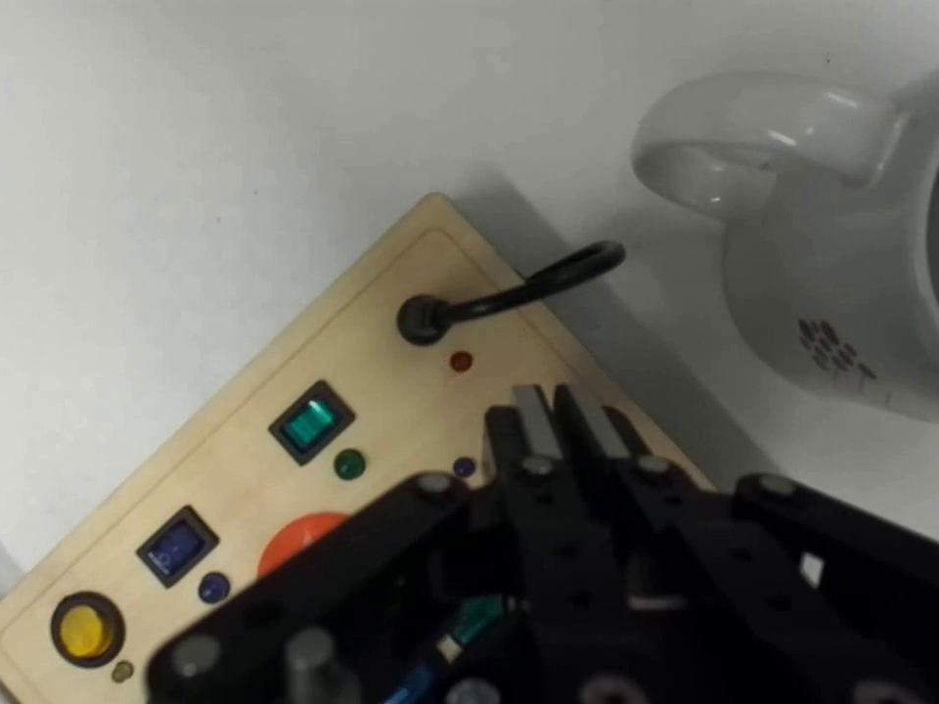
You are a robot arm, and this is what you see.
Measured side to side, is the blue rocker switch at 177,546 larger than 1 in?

no

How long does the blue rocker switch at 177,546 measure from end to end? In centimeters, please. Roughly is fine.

2 cm end to end.

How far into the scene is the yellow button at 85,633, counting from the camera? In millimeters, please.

The depth is 211 mm.

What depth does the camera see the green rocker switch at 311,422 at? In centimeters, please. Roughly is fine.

Around 20 cm.

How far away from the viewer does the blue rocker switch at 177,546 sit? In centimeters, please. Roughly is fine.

It's about 21 cm away.

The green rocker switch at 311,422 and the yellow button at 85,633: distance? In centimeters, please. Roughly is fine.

Around 9 cm.

